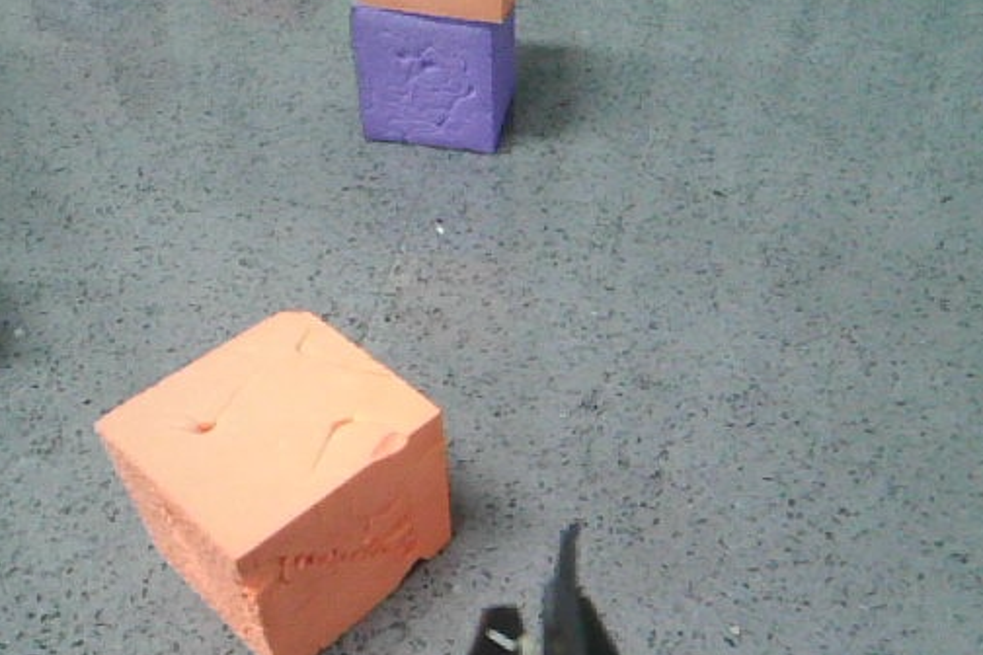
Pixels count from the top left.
Q1. Which side of the image centre is crowded by the large orange cube seen at x=279, y=464, left or right?
A1. Left.

Q2. To grab the large orange cube seen at x=279, y=464, should the gripper move toward the right or left side of the image?
A2. Left.

Q3. Moving the large orange cube seen at x=279, y=464 and the smoother blue block seen at x=435, y=75 only sideways so that one eclipses the other as seen from the camera, which gets eclipsed, the smoother blue block seen at x=435, y=75 or the large orange cube seen at x=279, y=464?
A3. The smoother blue block.

